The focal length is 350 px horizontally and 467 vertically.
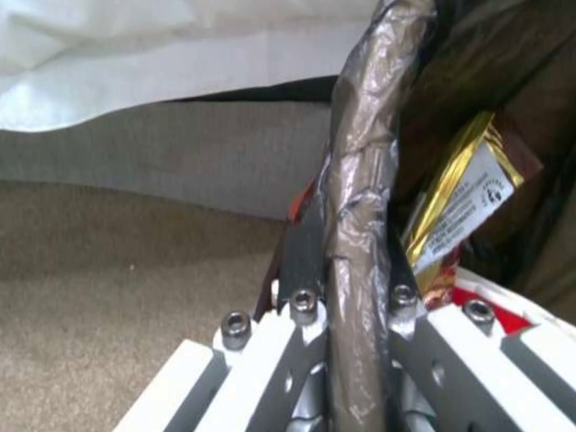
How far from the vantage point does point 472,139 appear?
193 millimetres

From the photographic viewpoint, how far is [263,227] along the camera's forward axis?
50.5 cm

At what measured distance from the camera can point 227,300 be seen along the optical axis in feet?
1.475

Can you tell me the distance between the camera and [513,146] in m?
0.190

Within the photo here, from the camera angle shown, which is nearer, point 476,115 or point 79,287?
point 476,115

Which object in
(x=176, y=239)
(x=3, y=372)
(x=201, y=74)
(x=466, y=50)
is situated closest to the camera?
(x=466, y=50)

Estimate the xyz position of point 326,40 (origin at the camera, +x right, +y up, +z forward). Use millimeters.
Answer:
(24, 82, 212)

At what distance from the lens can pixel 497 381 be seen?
0.070 metres

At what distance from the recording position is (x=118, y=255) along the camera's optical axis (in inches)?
17.73

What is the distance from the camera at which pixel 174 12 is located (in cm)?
18.2

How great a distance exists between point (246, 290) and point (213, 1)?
32.3 cm

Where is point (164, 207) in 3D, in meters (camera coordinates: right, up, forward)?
(-0.172, 0.009, 0.490)

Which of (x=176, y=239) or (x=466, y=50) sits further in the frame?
(x=176, y=239)

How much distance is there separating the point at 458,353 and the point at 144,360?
0.395 m

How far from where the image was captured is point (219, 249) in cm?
47.9

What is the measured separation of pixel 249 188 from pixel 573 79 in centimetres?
35.0

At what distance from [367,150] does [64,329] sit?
0.419m

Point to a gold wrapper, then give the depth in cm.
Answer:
(460, 196), 19.9 cm
